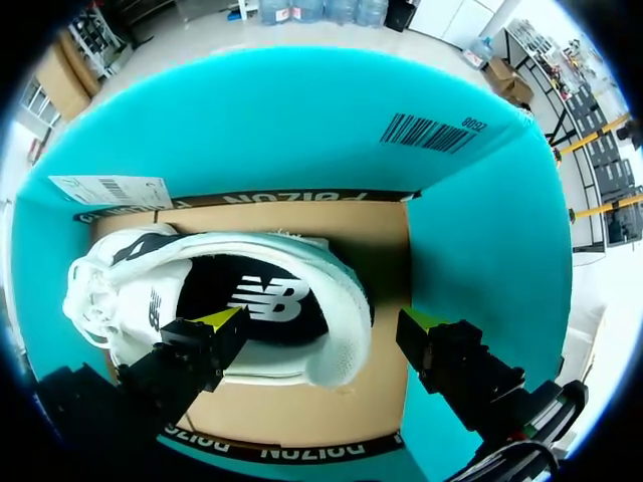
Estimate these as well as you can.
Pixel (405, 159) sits 3.9 inches from the camera.
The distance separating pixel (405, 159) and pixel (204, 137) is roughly 3.8 inches.
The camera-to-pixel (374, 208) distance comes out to 7.4 inches.
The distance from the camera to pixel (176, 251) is 3.5 inches.
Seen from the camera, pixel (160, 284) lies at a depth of 3.4 inches.
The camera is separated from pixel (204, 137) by 2.8 inches.
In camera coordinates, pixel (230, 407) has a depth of 6.0 inches.
